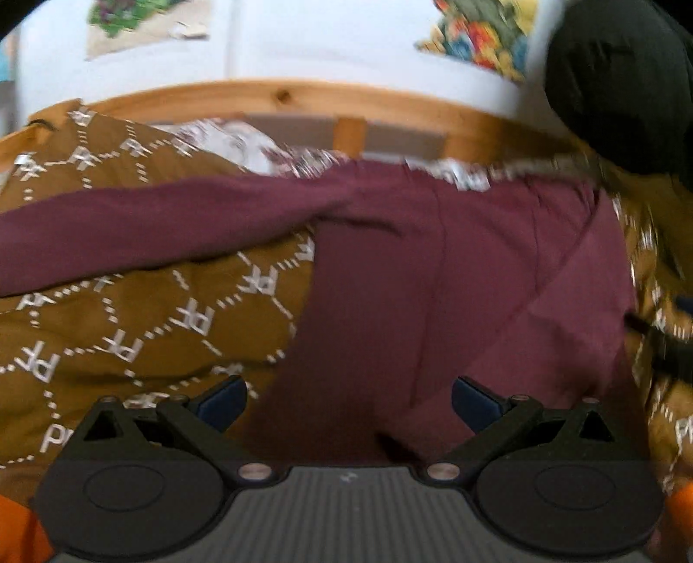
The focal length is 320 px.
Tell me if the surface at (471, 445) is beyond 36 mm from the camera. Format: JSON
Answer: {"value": true}
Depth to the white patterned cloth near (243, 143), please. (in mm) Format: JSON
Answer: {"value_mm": 450}
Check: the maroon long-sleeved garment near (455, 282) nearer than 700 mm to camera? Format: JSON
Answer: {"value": true}
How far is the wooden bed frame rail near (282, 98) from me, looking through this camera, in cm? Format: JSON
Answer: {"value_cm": 43.6}
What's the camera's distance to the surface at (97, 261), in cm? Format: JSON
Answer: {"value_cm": 24.2}
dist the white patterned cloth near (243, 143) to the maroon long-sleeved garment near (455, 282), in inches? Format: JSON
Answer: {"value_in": 15.1}
